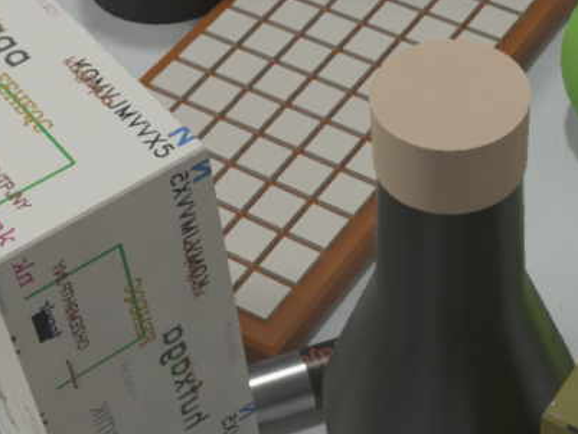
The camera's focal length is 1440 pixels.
camera distance the spot at (2, 244) minus the bottle located at (444, 323) (metres) = 0.059
distance from camera to the box located at (62, 258) (metres) = 0.359
camera depth of the spot at (134, 10) (metres) = 0.639
the spot at (434, 131) vs the spot at (22, 221) farther = spot at (22, 221)
